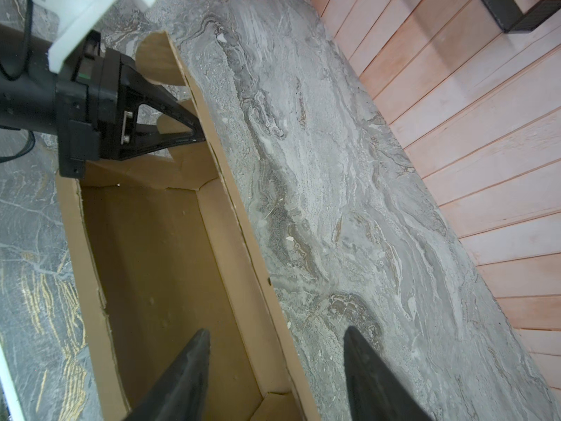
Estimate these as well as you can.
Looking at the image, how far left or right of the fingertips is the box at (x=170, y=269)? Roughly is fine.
left by 4 inches
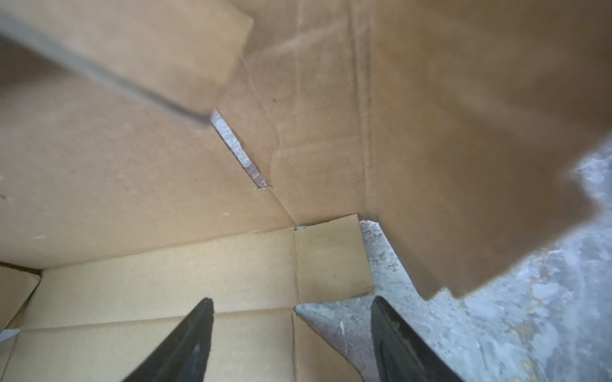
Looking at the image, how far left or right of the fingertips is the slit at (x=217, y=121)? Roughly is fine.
left by 1 inch
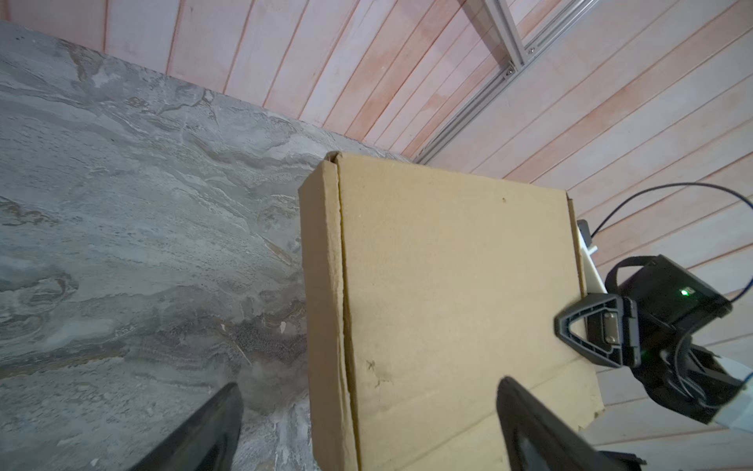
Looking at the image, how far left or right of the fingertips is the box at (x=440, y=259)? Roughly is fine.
right by 2 inches
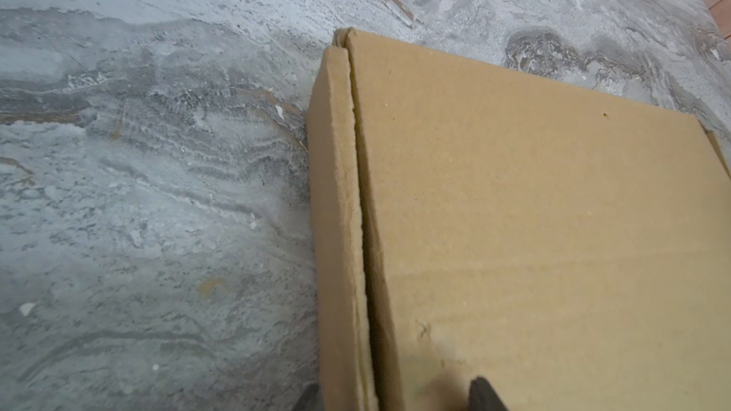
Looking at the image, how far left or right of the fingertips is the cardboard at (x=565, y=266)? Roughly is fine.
right by 3 inches
